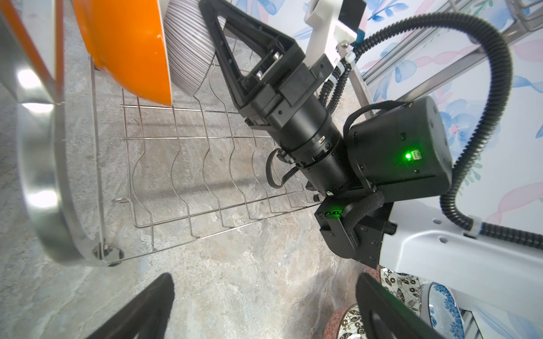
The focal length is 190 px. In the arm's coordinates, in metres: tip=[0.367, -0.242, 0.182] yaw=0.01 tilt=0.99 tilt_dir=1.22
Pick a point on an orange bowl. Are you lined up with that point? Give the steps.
Orange bowl: pixel (119, 25)
Spot straight below the gripper: (198, 273)
Error right in the image ≈ -0.104 m
Error up in the image ≈ 0.163 m
Image right, in the arm's axes = (cos(yaw), sin(yaw)) = (cos(0.01), sin(0.01)) = (1.000, 0.010)
Image up, in the arm's axes = (-sin(yaw), cos(yaw)) = (-0.010, 1.000)
Move = error right × image right + error up × image up = -0.104 × (1.000, 0.010) + 0.163 × (-0.010, 1.000) = (-0.106, 0.162) m
New position = tip + move = (0.367, -0.242) + (-0.106, 0.162) = (0.261, -0.080) m
Length of the move = √((-0.106)² + 0.162²) = 0.194 m
Lined up (within 0.02 m)? 0.194 ≥ 0.02, so no
